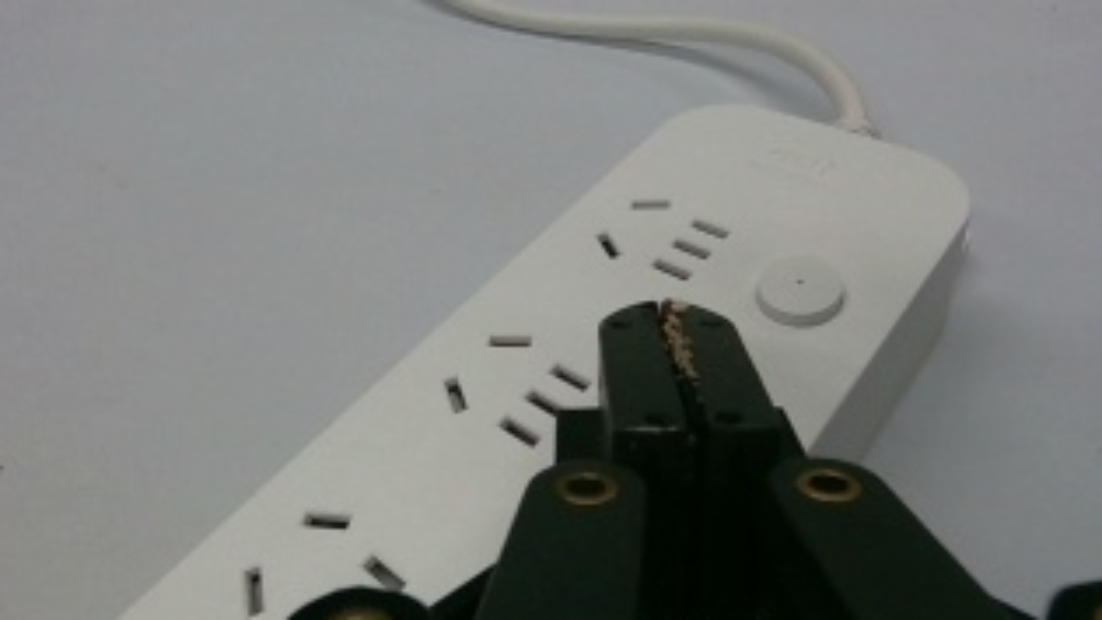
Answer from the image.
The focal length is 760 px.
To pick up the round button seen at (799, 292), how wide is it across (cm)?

1.4 cm

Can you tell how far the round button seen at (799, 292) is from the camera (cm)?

12.8 cm

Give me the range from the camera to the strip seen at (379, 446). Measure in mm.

121 mm

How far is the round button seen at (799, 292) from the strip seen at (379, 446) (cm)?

7.3 cm

